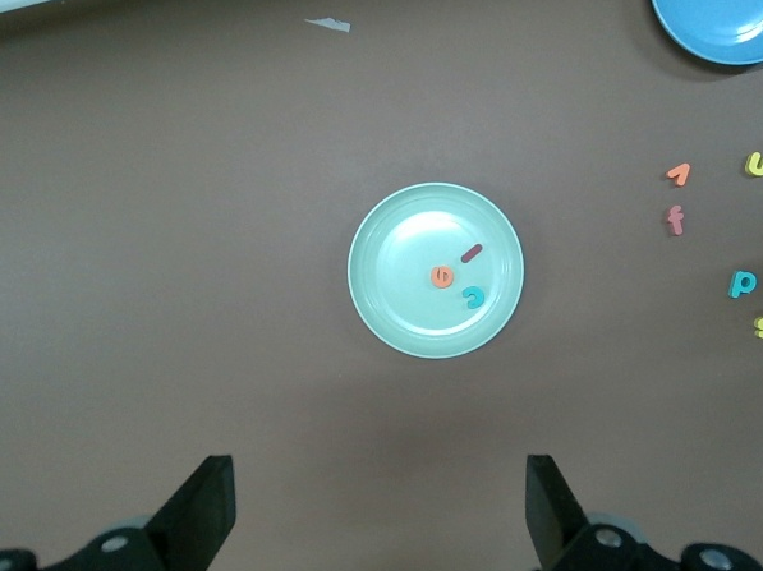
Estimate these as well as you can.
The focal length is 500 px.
### Estimate the gripper-frame move that brings the fingertips to the round pale mint-green plate near (422, 229).
(A) left 2.0cm / down 8.3cm / forward 41.6cm
(B) right 2.0cm / up 8.3cm / forward 41.6cm
(C) right 2.0cm / down 8.3cm / forward 41.6cm
(D) left 2.0cm / up 8.3cm / forward 41.6cm
B

